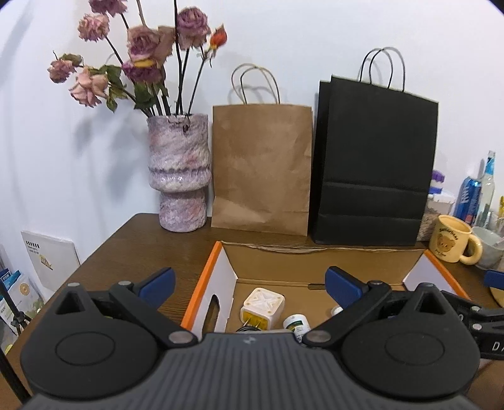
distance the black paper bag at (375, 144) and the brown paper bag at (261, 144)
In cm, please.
22.4 cm

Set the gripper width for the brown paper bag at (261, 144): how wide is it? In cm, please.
20.6 cm

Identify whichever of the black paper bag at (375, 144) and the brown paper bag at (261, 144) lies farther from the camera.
the brown paper bag

